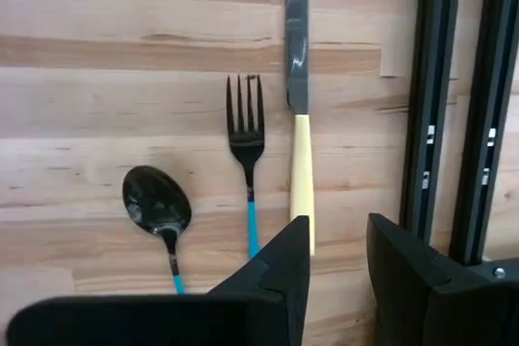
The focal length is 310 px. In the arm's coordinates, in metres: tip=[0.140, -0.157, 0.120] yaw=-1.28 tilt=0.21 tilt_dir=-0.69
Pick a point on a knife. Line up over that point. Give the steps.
Knife: at (299, 171)
Where the gripper would land: (292, 158)
Offset right in the image ≈ 0.004 m
Offset up in the image ≈ -0.010 m
Image right, in the arm's axes = (cos(yaw), sin(yaw)) = (cos(-1.28), sin(-1.28)) = (0.287, -0.958)
Image up, in the arm's axes = (-sin(yaw), cos(yaw)) = (0.958, 0.287)
Move = offset right × image right + offset up × image up = 0.004 × (0.287, -0.958) + (-0.010) × (0.958, 0.287) = (-0.008, -0.007) m
Target = tip + move = (0.140, -0.157) + (-0.008, -0.007) = (0.132, -0.164) m
Distance to move = √((-0.008)² + (-0.007)²) = 0.011 m
Lined up to begin with (within 0.02 m)? 0.011 < 0.02, so yes
